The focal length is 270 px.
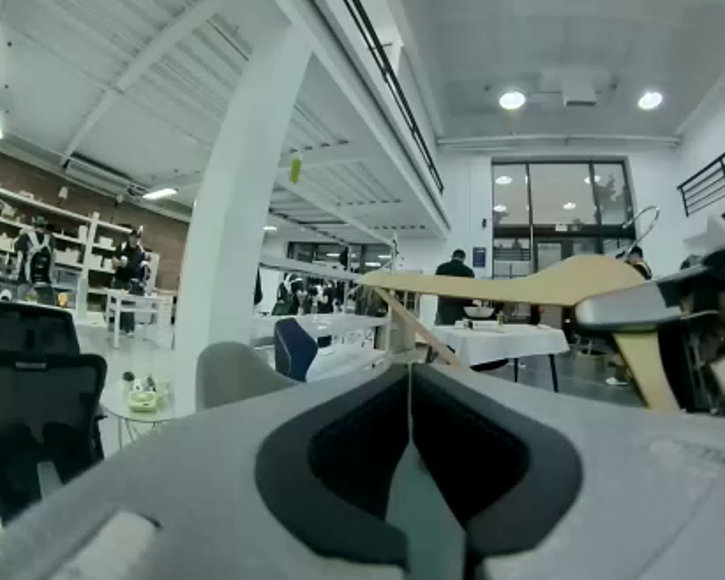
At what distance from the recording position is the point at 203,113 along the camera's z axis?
223.0cm

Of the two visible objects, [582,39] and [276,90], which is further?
[582,39]

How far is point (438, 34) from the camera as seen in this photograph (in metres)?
3.193

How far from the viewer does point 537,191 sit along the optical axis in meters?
5.046

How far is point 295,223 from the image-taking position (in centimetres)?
227.4

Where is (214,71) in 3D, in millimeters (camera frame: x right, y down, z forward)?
(-1309, -1680, 1634)

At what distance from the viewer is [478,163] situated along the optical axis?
209.62 inches

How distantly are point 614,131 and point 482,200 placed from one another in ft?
13.637

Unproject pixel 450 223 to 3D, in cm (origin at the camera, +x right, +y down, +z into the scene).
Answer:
(190.5, -143.7, 542.7)

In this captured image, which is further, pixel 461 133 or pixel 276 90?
pixel 461 133

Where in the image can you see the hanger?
(505, 288)

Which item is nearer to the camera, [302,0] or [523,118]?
[302,0]

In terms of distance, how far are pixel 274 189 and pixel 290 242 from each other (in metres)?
4.965

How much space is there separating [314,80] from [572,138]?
20.392ft

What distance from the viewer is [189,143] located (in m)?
2.849

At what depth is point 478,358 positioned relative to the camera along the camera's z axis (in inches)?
80.37

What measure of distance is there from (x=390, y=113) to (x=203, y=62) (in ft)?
5.433

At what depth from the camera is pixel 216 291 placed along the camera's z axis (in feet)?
3.284
